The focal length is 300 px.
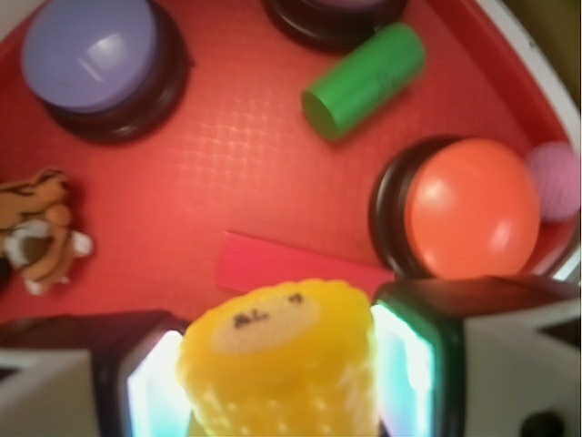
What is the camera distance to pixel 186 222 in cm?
16.5

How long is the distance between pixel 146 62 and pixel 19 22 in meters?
0.11

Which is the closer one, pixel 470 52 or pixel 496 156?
pixel 496 156

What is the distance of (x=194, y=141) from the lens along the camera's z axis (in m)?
0.17

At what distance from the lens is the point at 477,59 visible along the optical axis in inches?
6.79

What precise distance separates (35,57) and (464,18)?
23.9 cm

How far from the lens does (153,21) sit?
0.465 ft

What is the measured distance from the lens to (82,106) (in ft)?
0.46

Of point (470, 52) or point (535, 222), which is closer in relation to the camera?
point (535, 222)

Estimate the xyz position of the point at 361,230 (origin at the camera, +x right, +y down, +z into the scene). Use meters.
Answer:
(0.048, 0.004, 0.168)

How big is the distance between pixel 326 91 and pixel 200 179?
8.0 cm

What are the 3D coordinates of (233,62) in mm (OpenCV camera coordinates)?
(-24, -91, 167)

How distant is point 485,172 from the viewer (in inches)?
5.30

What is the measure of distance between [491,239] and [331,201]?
0.08 m

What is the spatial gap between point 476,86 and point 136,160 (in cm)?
20.6

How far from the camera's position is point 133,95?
0.15m

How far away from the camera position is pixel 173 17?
16.6 cm

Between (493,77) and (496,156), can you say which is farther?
(493,77)

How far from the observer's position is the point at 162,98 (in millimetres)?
158

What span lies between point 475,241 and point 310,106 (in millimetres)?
103

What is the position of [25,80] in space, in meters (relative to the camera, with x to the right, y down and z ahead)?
(-0.151, -0.085, 0.163)
